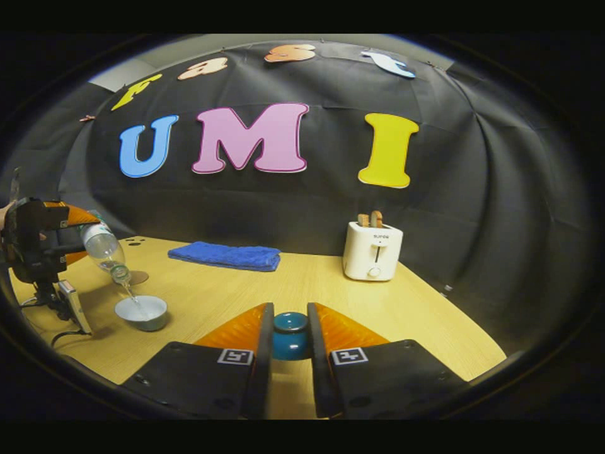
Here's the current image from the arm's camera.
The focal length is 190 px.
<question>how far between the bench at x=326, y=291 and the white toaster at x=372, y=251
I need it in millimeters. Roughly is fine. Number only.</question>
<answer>145</answer>
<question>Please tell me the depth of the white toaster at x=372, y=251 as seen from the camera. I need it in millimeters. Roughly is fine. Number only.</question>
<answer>415</answer>
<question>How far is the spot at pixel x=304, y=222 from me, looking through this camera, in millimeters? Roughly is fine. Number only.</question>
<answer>612</answer>
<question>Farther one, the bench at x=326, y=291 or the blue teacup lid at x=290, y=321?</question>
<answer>bench</answer>
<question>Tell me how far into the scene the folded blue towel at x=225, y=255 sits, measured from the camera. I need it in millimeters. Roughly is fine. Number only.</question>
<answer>527</answer>
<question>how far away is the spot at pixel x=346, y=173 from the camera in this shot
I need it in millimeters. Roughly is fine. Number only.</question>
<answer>549</answer>
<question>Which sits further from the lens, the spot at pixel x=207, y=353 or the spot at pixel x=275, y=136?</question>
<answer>spot at pixel x=275, y=136</answer>
